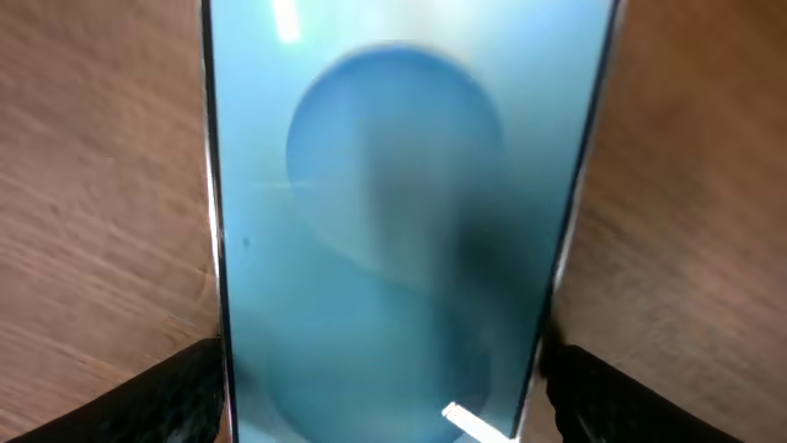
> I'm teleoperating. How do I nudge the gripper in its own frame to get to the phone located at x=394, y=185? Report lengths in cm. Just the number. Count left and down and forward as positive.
-0.1, -4.4, 0.4
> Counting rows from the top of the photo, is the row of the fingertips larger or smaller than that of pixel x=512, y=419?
smaller
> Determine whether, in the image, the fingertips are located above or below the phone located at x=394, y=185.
below
